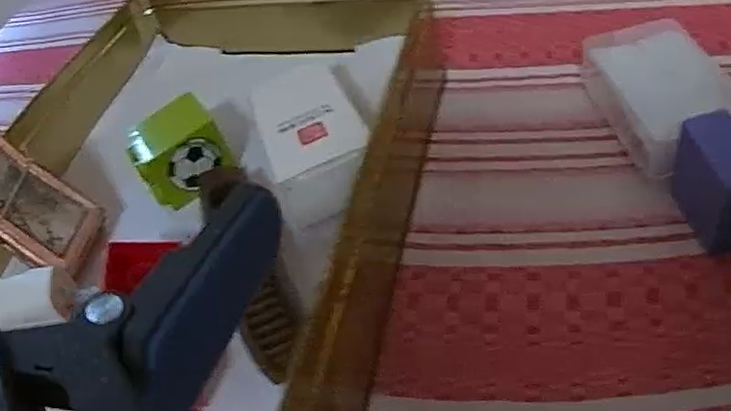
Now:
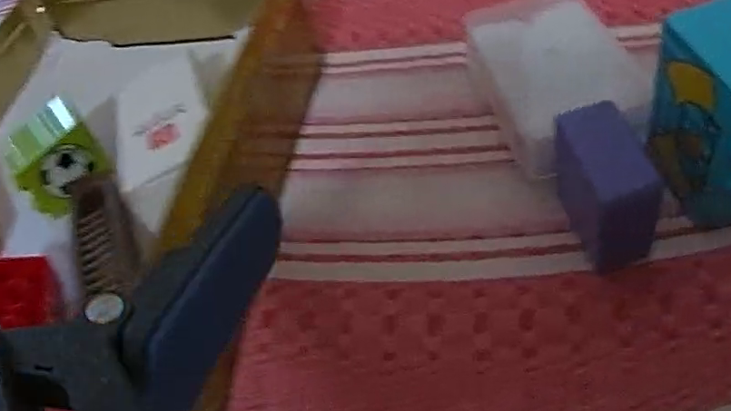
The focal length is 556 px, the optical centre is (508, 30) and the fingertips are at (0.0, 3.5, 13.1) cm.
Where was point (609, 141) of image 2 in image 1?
[728, 140]
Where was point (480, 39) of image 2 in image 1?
[598, 59]
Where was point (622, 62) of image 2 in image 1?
[723, 83]
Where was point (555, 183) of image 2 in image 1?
[671, 182]
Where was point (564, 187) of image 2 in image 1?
[679, 185]
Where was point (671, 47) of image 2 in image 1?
out of view
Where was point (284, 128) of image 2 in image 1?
[417, 134]
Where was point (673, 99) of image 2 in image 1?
out of view
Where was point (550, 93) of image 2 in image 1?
[665, 106]
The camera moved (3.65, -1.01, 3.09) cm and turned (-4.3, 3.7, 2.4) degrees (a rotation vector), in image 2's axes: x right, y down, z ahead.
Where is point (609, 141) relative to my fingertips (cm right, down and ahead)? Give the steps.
In image 1: (728, 140)
Lens distortion: too large to triangulate
Estimated depth ≈ 15.5 cm
Right of the camera = (x - centre x) · depth / focal length = (609 - 508) · 15.5 / 556 = 2.8 cm
Down from the camera = (y - centre y) · depth / focal length = (141 - 30) · 15.5 / 556 = 3.1 cm
From the fingertips = (right, down, depth) - fingertips = (2.8, 3.1, 15.5) - (0.0, 3.5, 13.1) = (2.8, -0.4, 2.4) cm
Would closing now pinch that exact spot? no
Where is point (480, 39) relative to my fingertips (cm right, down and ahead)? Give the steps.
In image 1: (598, 59)
Lens distortion: small
With the camera's turn undone = (598, 59) rotated by (4.3, -3.7, -2.4) degrees = (562, 14)
Disparity in x = 562 - 480 = 82 px
Pixels from centre = 562 - 508 = 54 px
Depth = (focal length · move right - pixels from centre · move ahead) / disparity = (556 · 3.65 - 54 · 3.09) / 82 = (2029.4 - 166.86) / 82 = 1862.54 / 82 = 22.7 cm
Right of the camera = (x - centre x) · depth / focal length = (480 - 508) · 22.7 / 556 = -1.1 cm
Down from the camera = (y - centre y) · depth / focal length = (39 - 30) · 22.7 / 556 = 0.4 cm
From the fingertips = (right, down, depth) - fingertips = (-1.1, 0.4, 22.7) - (0.0, 3.5, 13.1) = (-1.1, -3.1, 9.6) cm
Would closing now pinch that exact spot? no
